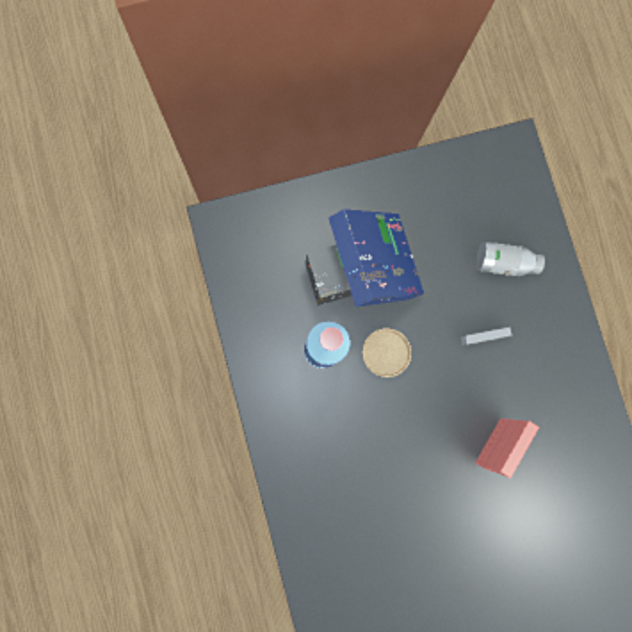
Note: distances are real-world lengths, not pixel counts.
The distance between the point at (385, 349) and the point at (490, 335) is 16cm.
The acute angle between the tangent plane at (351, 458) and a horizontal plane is 0 degrees.
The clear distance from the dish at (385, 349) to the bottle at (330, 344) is 3cm.
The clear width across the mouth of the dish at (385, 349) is 7cm.
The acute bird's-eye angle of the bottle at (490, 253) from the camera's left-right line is 8 degrees.
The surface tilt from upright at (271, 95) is 0 degrees.
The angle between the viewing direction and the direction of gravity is 9 degrees.
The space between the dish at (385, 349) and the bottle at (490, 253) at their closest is 16cm.
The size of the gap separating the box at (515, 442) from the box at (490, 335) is 12cm.
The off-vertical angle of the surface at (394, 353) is 90 degrees.
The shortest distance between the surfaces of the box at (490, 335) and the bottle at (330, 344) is 19cm.
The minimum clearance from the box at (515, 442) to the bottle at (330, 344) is 27cm.
